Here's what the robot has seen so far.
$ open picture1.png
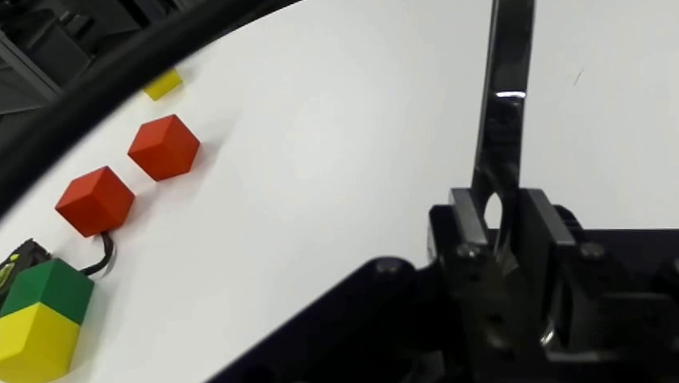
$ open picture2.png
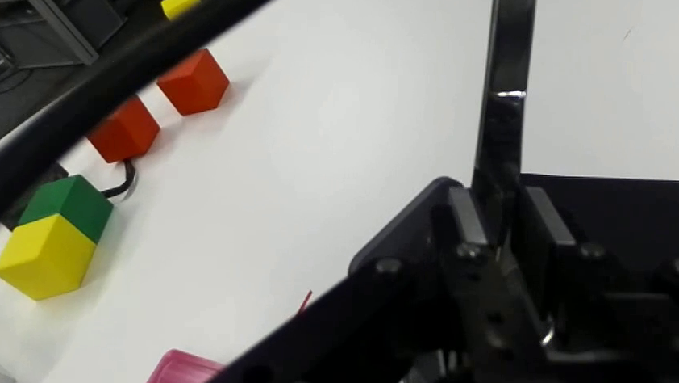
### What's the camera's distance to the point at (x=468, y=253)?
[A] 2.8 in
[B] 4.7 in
[B]

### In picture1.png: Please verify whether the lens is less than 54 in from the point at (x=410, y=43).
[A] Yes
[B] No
[A]

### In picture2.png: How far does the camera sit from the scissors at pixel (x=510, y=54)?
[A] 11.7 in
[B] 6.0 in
[B]

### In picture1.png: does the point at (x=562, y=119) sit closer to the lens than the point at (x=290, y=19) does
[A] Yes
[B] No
[A]

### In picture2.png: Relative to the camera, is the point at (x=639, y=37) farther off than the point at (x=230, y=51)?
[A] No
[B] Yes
[A]

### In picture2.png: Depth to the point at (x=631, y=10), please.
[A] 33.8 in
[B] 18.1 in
[B]

